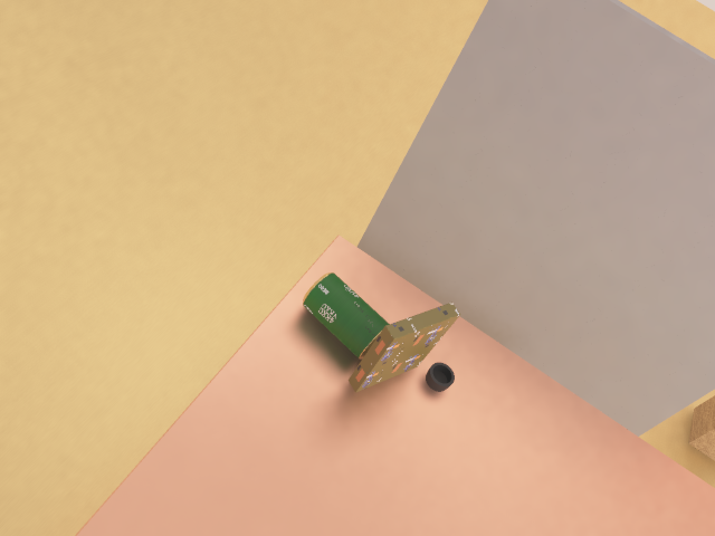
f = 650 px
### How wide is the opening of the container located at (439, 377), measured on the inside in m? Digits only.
0.031

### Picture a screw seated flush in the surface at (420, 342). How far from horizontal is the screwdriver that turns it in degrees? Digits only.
0

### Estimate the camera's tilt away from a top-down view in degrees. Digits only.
43

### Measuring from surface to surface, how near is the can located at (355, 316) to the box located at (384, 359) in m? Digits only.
0.014

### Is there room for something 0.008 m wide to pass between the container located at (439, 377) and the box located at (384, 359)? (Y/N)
Y

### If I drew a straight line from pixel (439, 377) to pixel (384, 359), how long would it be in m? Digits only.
0.153

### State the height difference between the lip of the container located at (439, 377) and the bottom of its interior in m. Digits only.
0.015

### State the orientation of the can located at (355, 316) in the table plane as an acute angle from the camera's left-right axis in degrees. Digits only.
40

